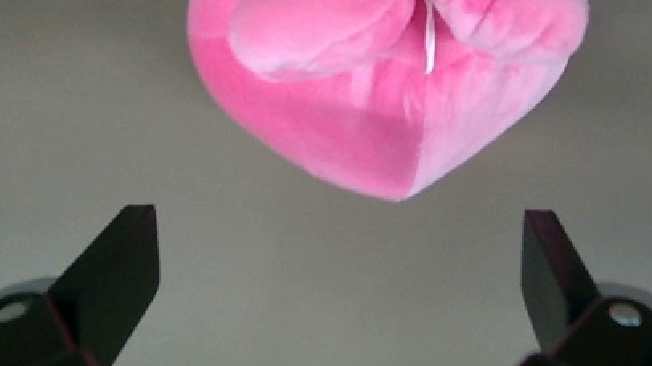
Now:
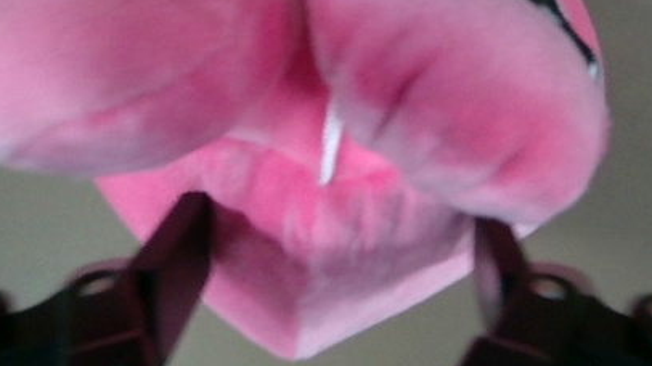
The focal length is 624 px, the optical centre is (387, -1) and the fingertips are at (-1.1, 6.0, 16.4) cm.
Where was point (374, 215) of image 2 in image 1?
[458, 87]
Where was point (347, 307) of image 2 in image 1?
[445, 149]
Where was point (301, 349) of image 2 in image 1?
[414, 184]
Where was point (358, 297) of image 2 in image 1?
[453, 142]
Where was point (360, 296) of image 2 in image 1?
[453, 141]
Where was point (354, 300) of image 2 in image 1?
[450, 145]
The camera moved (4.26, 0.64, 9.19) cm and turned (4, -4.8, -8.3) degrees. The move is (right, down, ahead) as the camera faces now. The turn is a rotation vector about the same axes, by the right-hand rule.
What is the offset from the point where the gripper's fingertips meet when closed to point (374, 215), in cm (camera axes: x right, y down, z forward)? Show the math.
In image 1: (458, 87)
Lens distortion: small
With the camera's turn undone = (458, 87) rotated by (-4, 4.8, 8.3) degrees = (496, 147)
Shift in x = 496 - 374 = 122 px
Pixels from centre = 496 - 387 = 109 px
Depth = (focal length * move right - pixels from centre * move ahead) / shift = (624 * 4.26 - 109 * 9.19) / 122 = (2658.24 - 1001.71) / 122 = 1656.53 / 122 = 13.6 cm
Right of the camera = (x - centre x) * depth / focal length = (374 - 387) * 13.6 / 624 = -0.3 cm
Down from the camera = (y - centre y) * depth / focal length = (215 - (-1)) * 13.6 / 624 = 4.7 cm
Offset = (right, down, depth) - fingertips = (-0.3, 4.7, 13.6) - (-1.1, 6.0, 16.4) = (0.8, -1.3, -2.8) cm
Between the fingers? maybe
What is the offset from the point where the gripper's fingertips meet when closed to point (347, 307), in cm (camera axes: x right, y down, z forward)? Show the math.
In image 1: (445, 149)
Lens distortion: small
With the camera's turn undone = (445, 149) rotated by (-4, 4.8, 8.3) degrees = (474, 209)
Shift in x = 474 - 347 = 127 px
Pixels from centre = 474 - 387 = 87 px
Depth = (focal length * move right - pixels from centre * move ahead) / shift = (624 * 4.26 - 87 * 9.19) / 127 = (2658.24 - 799.53) / 127 = 1858.71 / 127 = 14.6 cm
Right of the camera = (x - centre x) * depth / focal length = (347 - 387) * 14.6 / 624 = -0.9 cm
Down from the camera = (y - centre y) * depth / focal length = (307 - (-1)) * 14.6 / 624 = 7.2 cm
Offset = (right, down, depth) - fingertips = (-0.9, 7.2, 14.6) - (-1.1, 6.0, 16.4) = (0.2, 1.2, -1.8) cm
Between the fingers? maybe
